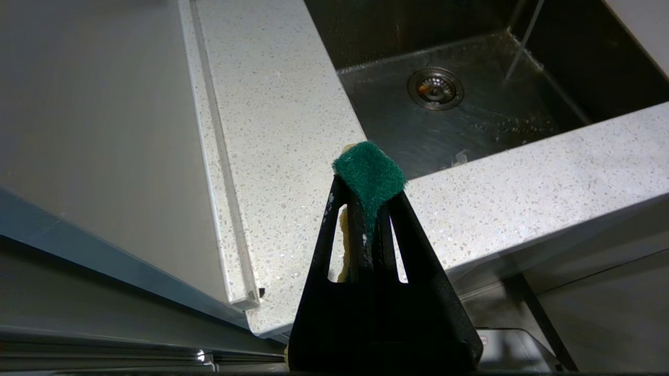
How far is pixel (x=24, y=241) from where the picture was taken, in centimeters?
10.7 centimeters from the camera.
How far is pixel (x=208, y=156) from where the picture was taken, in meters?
Roughly 0.302 meters from the viewpoint.
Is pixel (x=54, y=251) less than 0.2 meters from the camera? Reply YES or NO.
YES
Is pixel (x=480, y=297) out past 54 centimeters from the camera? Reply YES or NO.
YES
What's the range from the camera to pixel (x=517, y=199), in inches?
Pixel (x=517, y=199) sits about 14.0 inches away.
